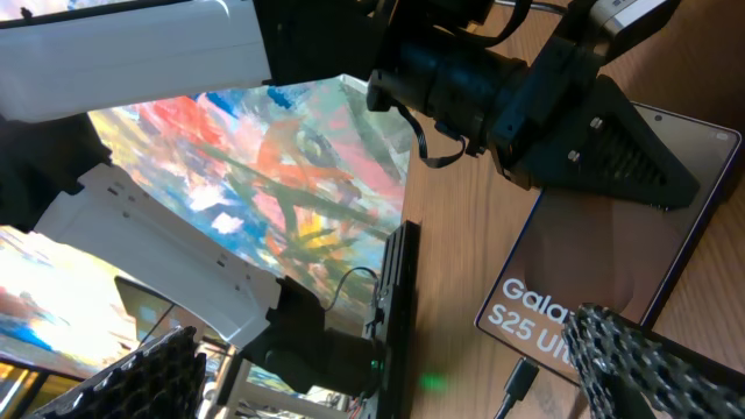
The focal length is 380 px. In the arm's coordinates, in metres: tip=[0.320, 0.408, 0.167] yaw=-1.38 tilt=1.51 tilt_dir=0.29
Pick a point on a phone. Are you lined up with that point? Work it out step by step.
Phone: at (603, 248)
Where the gripper would land if it went straight down: below the image
Error right in the image ≈ 0.027 m
Error up in the image ≈ 0.108 m
Image right, in the arm's axes = (cos(yaw), sin(yaw)) = (cos(-1.38), sin(-1.38)) = (0.190, -0.982)
Image up, in the arm's axes = (-sin(yaw), cos(yaw)) = (0.982, 0.190)
Move = error right * image right + error up * image up = 0.027 * (0.190, -0.982) + 0.108 * (0.982, 0.190) = (0.111, -0.006) m
New position = tip + move = (0.320, 0.408) + (0.111, -0.006) = (0.431, 0.402) m
Length of the move = sqrt(0.111^2 + (-0.006)^2) = 0.111 m
Lined up (within 0.02 m)? 0.111 >= 0.02, so no
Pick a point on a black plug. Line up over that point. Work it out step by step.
Black plug: at (524, 374)
Where the gripper would land if it went straight down: below the image
Error right in the image ≈ -0.058 m
Error up in the image ≈ 0.083 m
Image right, in the arm's axes = (cos(yaw), sin(yaw)) = (cos(-1.38), sin(-1.38)) = (0.190, -0.982)
Image up, in the arm's axes = (-sin(yaw), cos(yaw)) = (0.982, 0.190)
Move = error right * image right + error up * image up = -0.058 * (0.190, -0.982) + 0.083 * (0.982, 0.190) = (0.070, 0.073) m
New position = tip + move = (0.320, 0.408) + (0.070, 0.073) = (0.390, 0.481) m
Length of the move = sqrt(0.070^2 + 0.073^2) = 0.101 m
Lined up before moving (within 0.02 m)? 0.101 >= 0.02, so no
